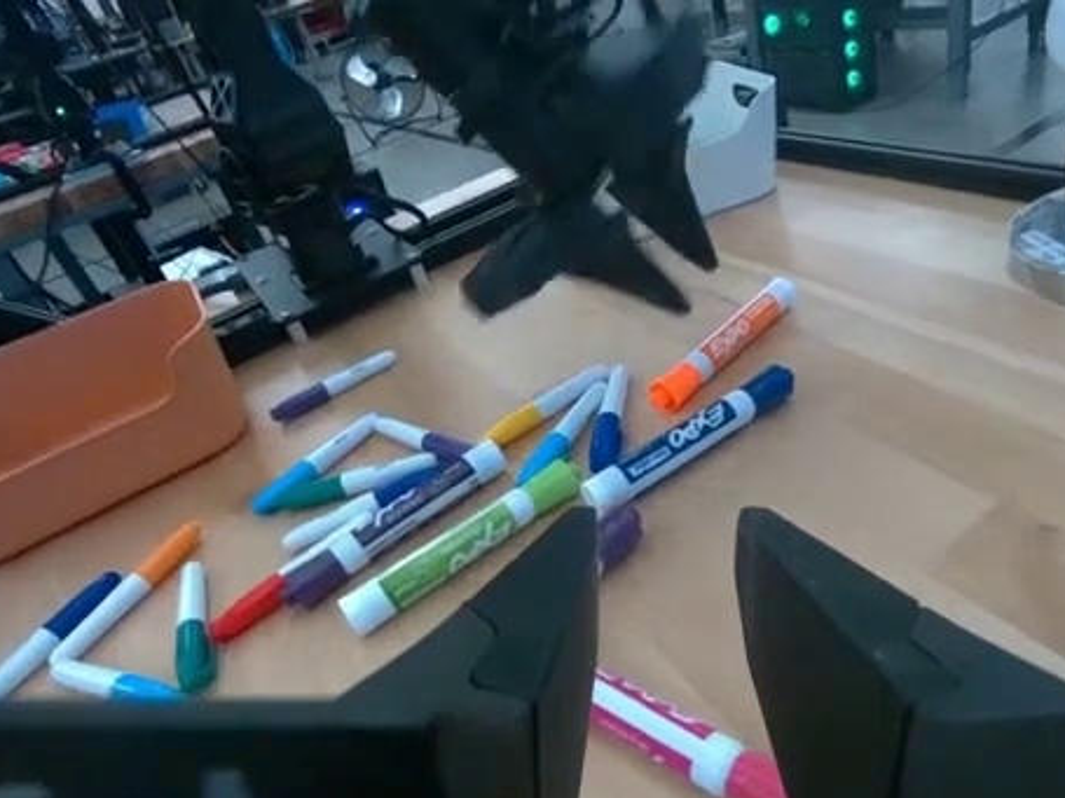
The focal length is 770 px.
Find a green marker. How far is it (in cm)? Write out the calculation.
Location: (392, 593)
Endpoints: (347, 620), (577, 472)
Apparent size = √((577 − 347)² + (620 − 472)²) = 274 px
Real size ≈ 11.8 cm
Distance from the camera = focal length × real size ÷ apparent size = 770 × 11.8 ÷ 274 = 33.2 cm
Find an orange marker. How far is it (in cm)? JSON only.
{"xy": [672, 387], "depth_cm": 39.8}
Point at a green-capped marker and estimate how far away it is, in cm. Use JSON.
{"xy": [195, 642], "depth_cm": 32.9}
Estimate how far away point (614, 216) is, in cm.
32.7
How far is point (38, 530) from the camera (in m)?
0.441
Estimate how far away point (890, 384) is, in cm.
37.4
